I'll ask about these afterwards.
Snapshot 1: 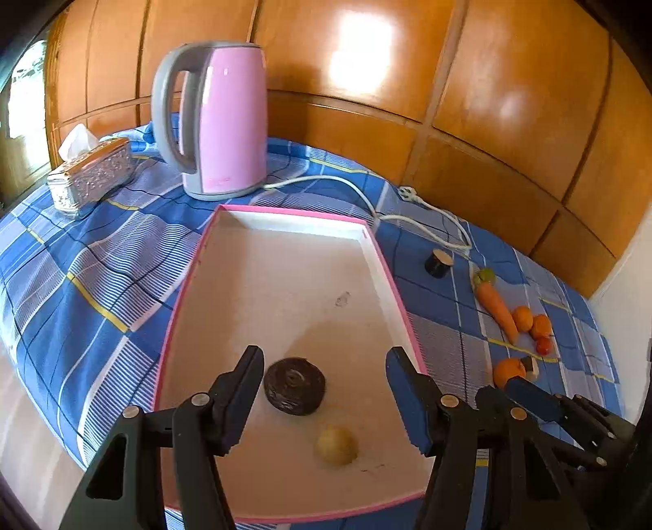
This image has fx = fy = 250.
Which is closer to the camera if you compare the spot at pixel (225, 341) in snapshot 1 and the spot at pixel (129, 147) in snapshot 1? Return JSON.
{"answer": "spot at pixel (225, 341) in snapshot 1"}
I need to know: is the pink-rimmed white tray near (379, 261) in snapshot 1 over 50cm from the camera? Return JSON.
{"answer": false}
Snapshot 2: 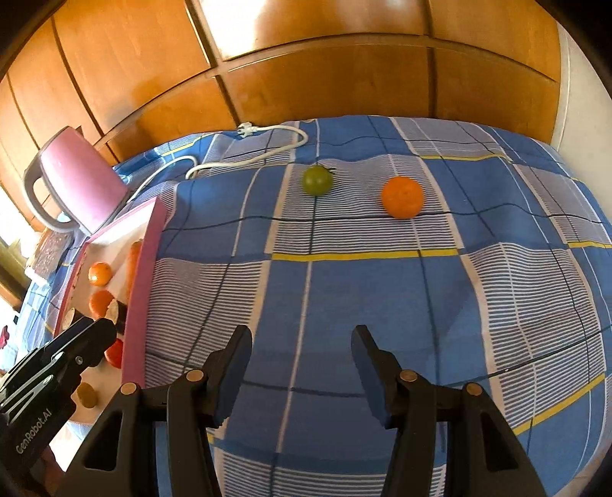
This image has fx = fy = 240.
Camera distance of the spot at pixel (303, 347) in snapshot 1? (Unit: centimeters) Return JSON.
{"answer_cm": 19.9}
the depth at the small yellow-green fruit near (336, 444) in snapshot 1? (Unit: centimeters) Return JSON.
{"answer_cm": 13.5}
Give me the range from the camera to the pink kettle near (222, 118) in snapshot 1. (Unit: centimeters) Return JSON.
{"answer_cm": 25.4}
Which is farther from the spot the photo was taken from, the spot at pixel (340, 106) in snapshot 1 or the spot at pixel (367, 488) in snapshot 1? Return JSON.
{"answer": "spot at pixel (340, 106) in snapshot 1"}
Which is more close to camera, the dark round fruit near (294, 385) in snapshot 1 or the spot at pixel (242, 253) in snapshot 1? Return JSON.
{"answer": "dark round fruit near (294, 385) in snapshot 1"}
